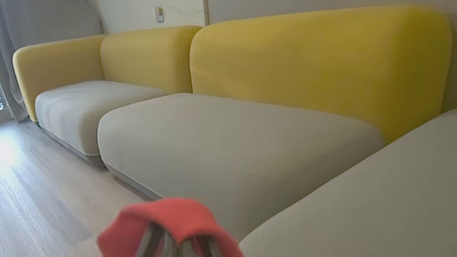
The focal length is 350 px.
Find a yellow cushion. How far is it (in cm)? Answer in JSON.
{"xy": [351, 62], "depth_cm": 116.4}
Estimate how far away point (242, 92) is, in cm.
162.8
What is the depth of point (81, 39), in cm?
281.9
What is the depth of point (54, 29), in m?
3.333
